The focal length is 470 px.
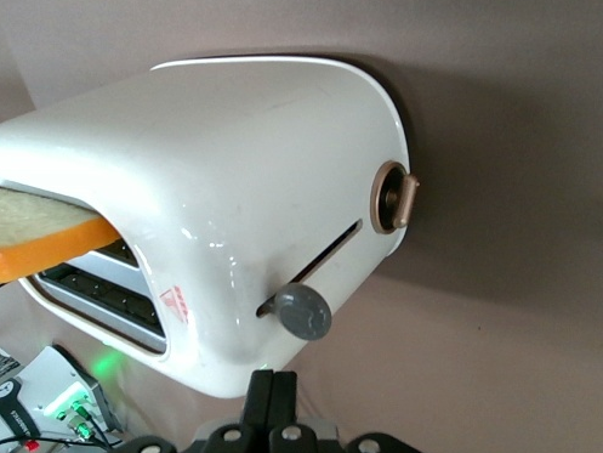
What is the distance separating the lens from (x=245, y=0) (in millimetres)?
298

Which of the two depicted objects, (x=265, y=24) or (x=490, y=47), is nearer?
(x=490, y=47)

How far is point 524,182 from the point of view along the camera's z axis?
0.817 ft

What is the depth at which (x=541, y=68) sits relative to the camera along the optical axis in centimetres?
21.9

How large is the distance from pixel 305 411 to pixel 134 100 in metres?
0.379

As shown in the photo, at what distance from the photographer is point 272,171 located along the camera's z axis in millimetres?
189

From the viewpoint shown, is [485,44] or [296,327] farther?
[485,44]

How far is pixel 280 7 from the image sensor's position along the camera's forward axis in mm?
286

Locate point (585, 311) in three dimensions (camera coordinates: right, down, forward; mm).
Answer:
(162, 49, 263)

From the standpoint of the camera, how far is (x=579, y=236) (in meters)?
0.245

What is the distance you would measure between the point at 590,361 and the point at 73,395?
0.944m

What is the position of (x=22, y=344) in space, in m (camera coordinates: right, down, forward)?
(-0.707, 0.299, 1.184)

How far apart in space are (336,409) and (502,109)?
13.27 inches

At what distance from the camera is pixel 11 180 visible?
233 mm

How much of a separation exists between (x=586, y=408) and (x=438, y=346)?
98 mm

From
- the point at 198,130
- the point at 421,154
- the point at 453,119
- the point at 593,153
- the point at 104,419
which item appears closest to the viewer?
the point at 198,130

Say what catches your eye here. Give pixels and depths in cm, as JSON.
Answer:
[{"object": "grey nub", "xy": [302, 311], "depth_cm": 17.5}]

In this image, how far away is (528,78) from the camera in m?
0.224
